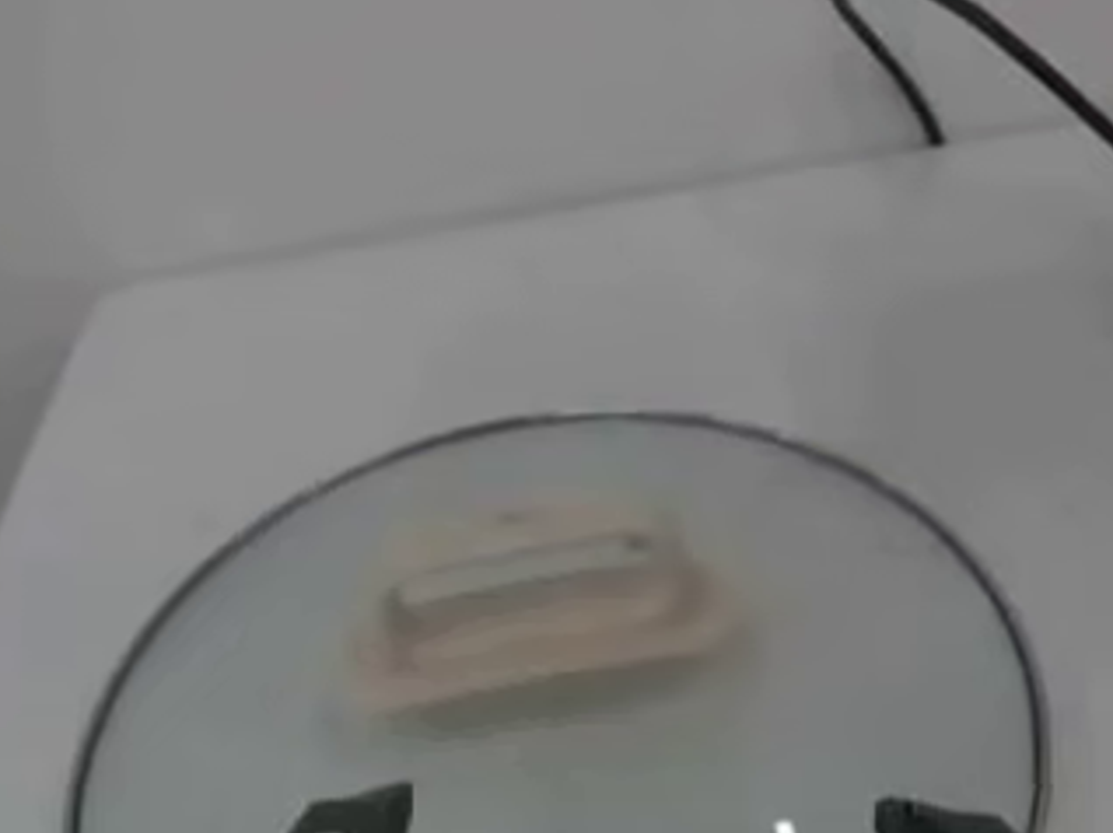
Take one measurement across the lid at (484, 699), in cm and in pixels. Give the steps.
True size ≈ 28.0 cm
Opposite edges: (82, 758), (1010, 622)
Apparent size = √((1010 - 82)² + (758 - 622)²) = 938 px
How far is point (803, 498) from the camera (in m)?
0.394
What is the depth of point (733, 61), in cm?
57.5
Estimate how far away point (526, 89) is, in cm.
56.9
